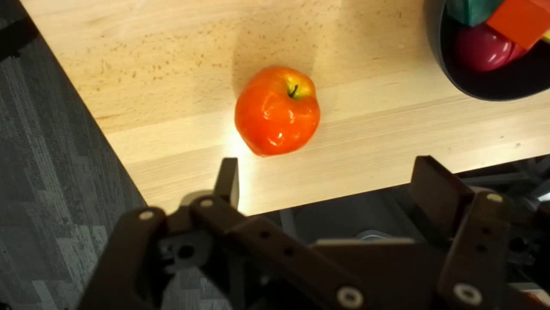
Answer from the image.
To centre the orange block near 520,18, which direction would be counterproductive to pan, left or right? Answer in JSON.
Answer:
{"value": "left"}
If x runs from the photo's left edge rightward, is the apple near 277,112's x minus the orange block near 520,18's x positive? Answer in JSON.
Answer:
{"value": "no"}
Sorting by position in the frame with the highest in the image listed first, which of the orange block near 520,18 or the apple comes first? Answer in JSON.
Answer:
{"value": "the orange block"}
